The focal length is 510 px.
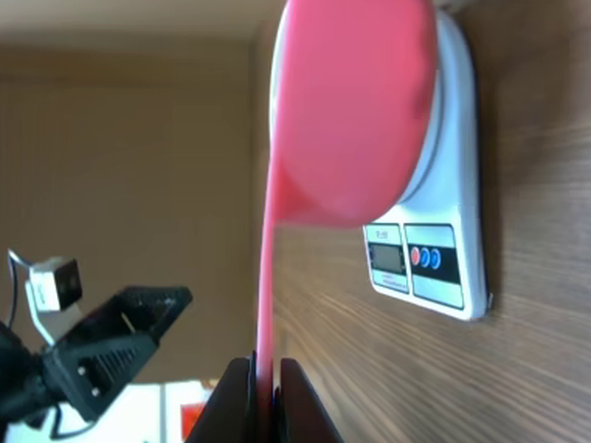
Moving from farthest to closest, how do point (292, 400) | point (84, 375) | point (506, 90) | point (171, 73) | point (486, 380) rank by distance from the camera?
point (171, 73)
point (84, 375)
point (486, 380)
point (506, 90)
point (292, 400)

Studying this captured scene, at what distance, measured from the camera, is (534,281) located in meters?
0.28

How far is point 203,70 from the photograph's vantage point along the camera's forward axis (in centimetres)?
111.1

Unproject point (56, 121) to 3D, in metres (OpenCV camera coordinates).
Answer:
(-0.519, -0.218, 1.053)

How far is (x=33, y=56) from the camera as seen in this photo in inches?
40.44

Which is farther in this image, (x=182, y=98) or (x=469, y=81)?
(x=182, y=98)

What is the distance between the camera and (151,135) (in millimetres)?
1097

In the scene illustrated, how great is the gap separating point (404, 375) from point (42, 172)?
92.1 cm

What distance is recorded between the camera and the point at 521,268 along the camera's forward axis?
0.29 meters

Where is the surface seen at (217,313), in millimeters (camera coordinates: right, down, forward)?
(-180, 212, 1164)

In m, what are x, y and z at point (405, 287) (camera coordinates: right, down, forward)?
(0.084, 0.050, 0.397)

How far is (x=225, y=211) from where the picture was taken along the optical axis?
114.8cm

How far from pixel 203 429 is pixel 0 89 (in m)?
1.18

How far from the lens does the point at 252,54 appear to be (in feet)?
3.70

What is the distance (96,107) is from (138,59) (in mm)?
140

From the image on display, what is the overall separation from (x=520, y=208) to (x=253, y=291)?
933 millimetres

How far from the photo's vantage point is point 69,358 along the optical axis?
1.305ft

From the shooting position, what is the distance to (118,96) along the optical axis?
1.07 m

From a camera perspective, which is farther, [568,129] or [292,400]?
[568,129]

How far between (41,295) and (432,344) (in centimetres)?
33.0

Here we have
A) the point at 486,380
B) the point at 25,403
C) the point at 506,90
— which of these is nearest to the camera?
the point at 506,90

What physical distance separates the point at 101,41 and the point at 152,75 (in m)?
0.13
